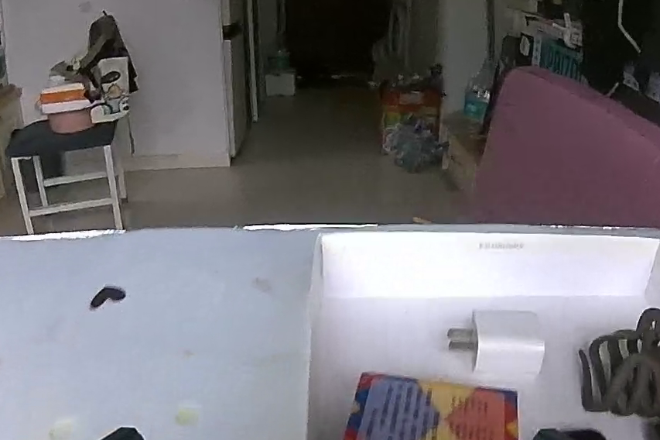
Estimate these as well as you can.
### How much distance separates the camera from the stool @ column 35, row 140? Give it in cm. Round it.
about 192 cm

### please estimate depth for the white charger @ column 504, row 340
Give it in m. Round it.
about 0.33 m

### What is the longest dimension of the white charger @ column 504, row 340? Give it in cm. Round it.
about 6 cm

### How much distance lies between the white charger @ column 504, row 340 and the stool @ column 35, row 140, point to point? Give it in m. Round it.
about 2.11 m

